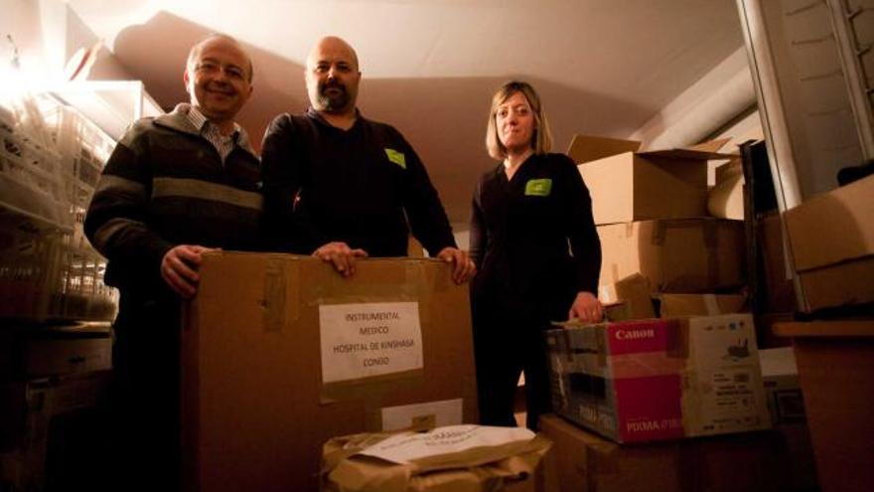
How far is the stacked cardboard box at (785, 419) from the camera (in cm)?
110.3
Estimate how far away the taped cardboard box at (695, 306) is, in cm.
173.7
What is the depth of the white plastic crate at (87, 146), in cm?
135.4
